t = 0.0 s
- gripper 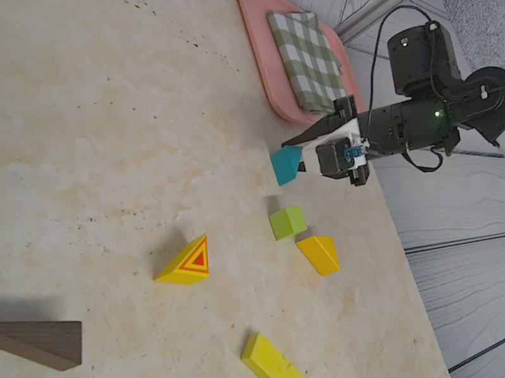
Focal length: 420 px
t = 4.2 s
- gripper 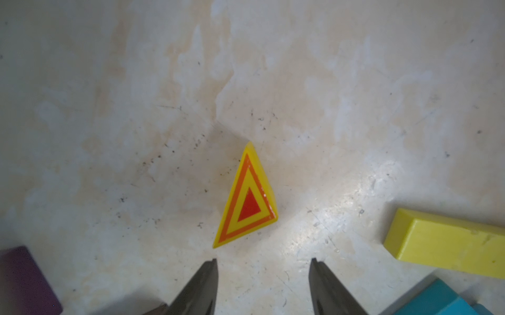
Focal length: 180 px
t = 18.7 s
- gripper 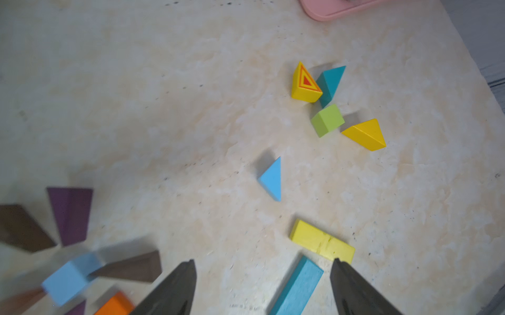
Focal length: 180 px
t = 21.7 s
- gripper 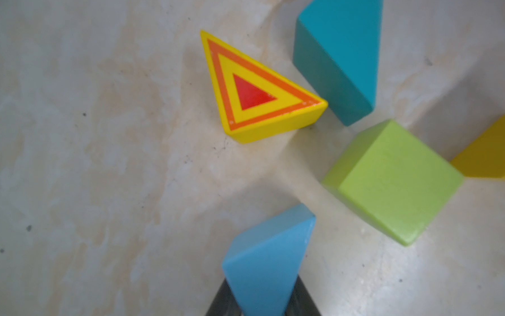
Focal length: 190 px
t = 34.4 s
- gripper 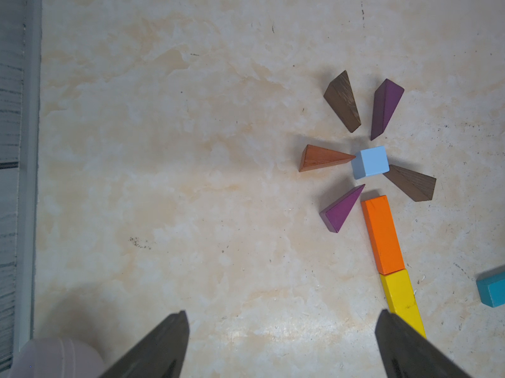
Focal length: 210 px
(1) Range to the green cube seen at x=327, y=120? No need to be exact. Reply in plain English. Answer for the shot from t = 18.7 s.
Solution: In camera coordinates, the green cube seen at x=327, y=120 has a depth of 24 cm.
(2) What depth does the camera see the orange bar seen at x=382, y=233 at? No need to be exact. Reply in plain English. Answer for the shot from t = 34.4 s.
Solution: The orange bar seen at x=382, y=233 lies at roughly 24 cm from the camera.
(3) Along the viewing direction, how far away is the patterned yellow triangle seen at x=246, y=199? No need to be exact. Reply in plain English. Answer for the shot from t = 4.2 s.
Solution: The z-distance from the camera to the patterned yellow triangle seen at x=246, y=199 is 9 cm.
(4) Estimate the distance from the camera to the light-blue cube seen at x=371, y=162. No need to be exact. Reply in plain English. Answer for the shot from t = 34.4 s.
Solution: The light-blue cube seen at x=371, y=162 has a depth from the camera of 23 cm.
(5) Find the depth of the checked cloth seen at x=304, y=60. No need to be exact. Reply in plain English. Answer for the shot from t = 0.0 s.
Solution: The range from the camera to the checked cloth seen at x=304, y=60 is 70 cm.
